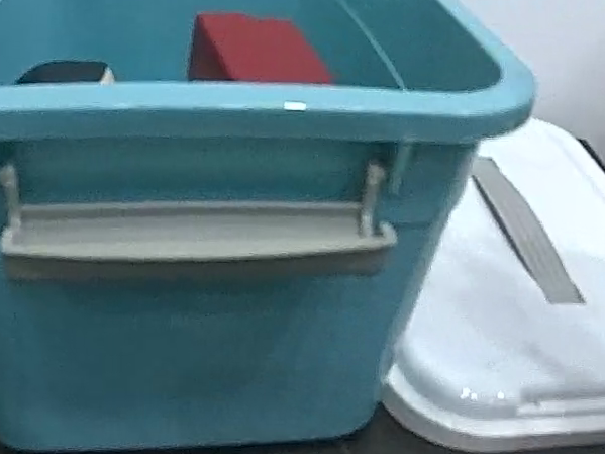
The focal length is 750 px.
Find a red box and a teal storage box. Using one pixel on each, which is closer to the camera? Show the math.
Red box: at (234, 47), depth ≈ 25.6 cm
Teal storage box: at (156, 256), depth ≈ 15.6 cm
Comparison: 15.6 < 25.6
Closer: teal storage box
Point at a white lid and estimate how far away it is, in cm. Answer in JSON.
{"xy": [492, 366], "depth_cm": 31.0}
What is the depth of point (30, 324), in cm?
21.5
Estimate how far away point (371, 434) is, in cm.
29.8
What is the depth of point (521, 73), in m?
0.210
